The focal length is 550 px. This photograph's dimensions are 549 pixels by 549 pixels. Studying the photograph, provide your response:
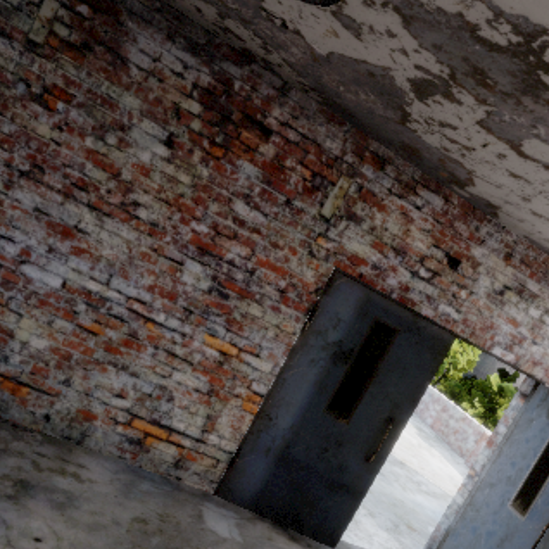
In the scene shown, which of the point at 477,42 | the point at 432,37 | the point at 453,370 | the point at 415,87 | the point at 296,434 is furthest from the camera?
the point at 453,370

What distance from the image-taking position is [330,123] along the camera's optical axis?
172 inches

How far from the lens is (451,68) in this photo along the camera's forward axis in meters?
2.58

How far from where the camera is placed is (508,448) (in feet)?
16.0

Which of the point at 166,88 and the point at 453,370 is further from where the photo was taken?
the point at 453,370

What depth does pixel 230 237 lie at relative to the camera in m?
4.36

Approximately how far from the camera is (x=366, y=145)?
4.42 meters

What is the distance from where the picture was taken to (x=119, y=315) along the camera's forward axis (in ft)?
14.2

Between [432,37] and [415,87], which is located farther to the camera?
[415,87]

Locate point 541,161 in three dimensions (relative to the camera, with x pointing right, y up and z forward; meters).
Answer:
(1.46, 0.60, 2.96)

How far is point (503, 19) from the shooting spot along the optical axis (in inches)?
79.3

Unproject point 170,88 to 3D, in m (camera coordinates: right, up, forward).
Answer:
(-0.70, 1.27, 4.17)

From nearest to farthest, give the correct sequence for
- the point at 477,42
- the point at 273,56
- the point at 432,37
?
the point at 477,42, the point at 432,37, the point at 273,56

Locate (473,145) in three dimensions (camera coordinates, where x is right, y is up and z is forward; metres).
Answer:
(1.21, 0.75, 3.32)

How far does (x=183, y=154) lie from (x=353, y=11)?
192 cm

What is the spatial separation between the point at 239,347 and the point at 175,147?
5.17 ft

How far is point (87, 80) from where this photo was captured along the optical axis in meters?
4.09

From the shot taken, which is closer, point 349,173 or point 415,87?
point 415,87

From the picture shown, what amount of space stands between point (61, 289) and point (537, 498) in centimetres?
416

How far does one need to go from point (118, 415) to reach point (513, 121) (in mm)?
3479

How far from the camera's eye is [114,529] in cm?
355

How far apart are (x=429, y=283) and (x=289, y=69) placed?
2.02 meters

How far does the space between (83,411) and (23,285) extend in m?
1.04
